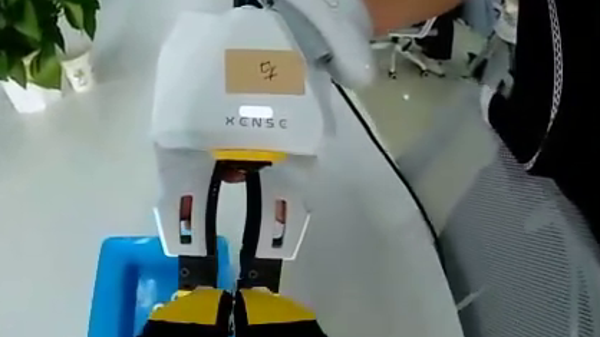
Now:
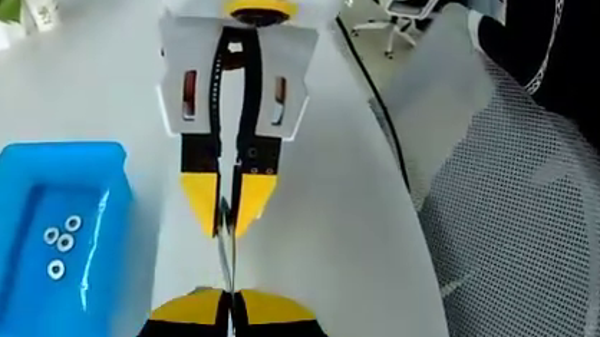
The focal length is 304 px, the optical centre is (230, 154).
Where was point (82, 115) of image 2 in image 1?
[155, 189]
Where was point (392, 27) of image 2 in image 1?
[394, 47]
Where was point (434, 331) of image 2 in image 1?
[455, 335]
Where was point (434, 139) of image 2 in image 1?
[449, 188]
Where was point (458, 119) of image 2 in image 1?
[468, 172]
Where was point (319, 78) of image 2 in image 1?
[353, 138]
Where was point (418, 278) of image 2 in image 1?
[442, 299]
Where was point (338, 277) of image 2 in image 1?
[386, 306]
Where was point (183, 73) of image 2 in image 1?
moved
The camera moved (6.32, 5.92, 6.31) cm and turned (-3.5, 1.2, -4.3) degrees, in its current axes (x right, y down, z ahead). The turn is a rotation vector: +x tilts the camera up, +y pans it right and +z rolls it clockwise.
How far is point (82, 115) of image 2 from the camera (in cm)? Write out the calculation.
In image 1: (155, 189)
Lens distortion: too large to triangulate
Estimated depth ~ 31.5 cm
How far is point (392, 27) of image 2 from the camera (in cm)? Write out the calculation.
In image 1: (394, 47)
Lens distortion: too large to triangulate
Estimated depth ~ 181.0 cm
